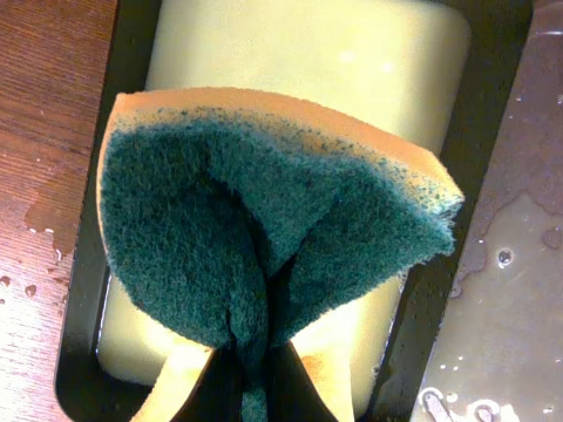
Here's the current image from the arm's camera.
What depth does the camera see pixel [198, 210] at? Pixel [198, 210] sits about 7.5 cm away.
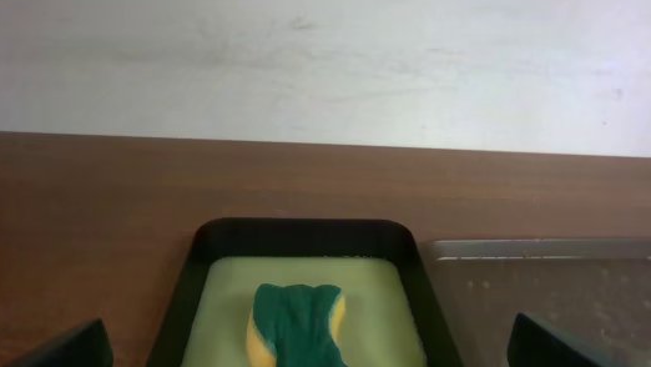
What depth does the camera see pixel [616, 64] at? Pixel [616, 64] sits about 57.4 cm away.
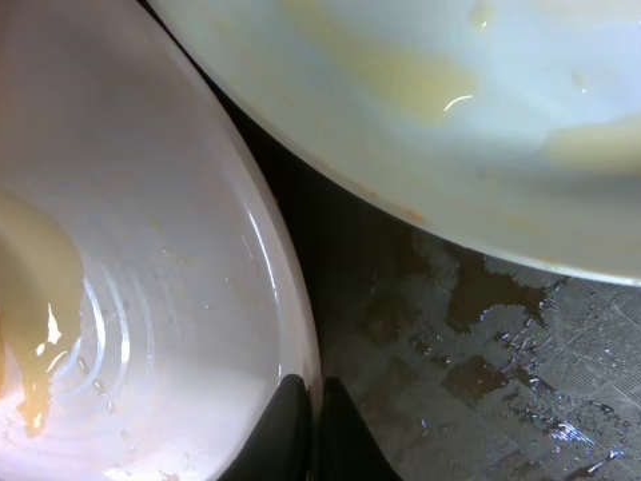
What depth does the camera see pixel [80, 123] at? Pixel [80, 123] sits about 9.6 cm away.
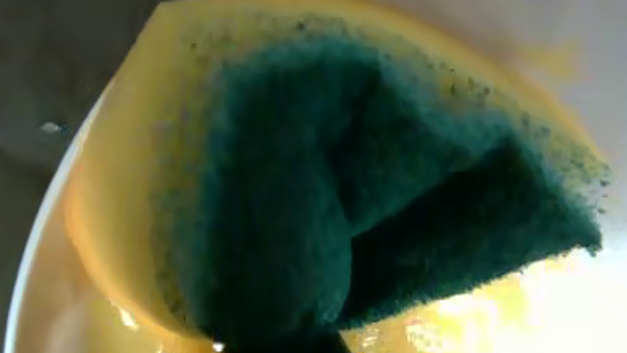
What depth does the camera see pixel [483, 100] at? Pixel [483, 100] sits about 9.4 cm away.
